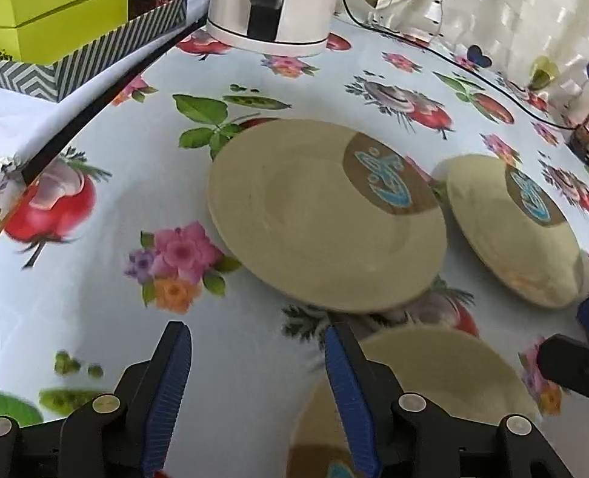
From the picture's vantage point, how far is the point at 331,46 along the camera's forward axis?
1.358 feet

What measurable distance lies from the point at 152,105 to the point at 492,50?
1.743 ft

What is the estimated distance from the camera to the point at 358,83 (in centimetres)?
35.8

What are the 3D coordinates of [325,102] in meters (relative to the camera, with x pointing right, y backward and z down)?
(0.029, -0.316, -0.121)

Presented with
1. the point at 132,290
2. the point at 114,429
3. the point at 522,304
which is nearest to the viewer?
the point at 114,429

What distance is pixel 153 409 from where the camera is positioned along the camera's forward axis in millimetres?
72

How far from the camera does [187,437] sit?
139mm

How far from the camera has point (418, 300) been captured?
21.0 centimetres

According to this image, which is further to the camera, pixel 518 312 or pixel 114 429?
pixel 518 312

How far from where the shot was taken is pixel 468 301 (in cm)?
21.9

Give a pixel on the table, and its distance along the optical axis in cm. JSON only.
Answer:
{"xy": [112, 207], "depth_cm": 20.0}

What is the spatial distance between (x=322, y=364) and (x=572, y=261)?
23.7 cm

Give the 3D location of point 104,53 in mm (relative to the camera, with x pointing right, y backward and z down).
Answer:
(-167, -275, -169)

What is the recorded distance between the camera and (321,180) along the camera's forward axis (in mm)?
240

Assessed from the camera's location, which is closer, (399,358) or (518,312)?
(399,358)

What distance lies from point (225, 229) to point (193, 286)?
34 millimetres

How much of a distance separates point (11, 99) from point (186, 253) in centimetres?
23.4

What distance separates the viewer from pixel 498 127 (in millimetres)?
395
